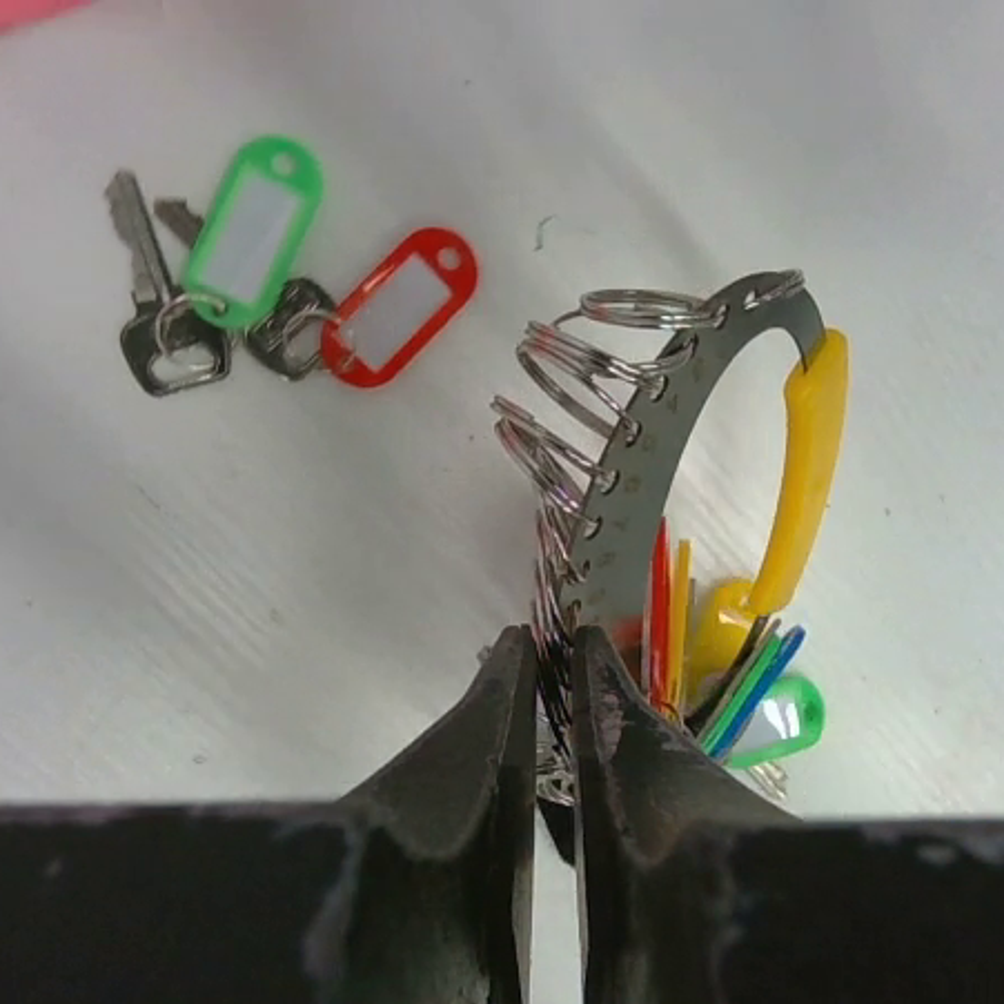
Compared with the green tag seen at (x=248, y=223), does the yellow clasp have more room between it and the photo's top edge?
yes

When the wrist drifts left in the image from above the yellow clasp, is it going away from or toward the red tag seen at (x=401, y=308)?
toward

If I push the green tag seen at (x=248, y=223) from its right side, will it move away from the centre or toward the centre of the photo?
away from the centre

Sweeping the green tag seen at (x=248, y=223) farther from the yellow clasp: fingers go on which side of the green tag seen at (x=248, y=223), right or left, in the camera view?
right

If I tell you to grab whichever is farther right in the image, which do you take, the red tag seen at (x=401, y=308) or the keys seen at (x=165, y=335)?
the red tag

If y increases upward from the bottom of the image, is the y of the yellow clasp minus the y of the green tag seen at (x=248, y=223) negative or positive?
negative

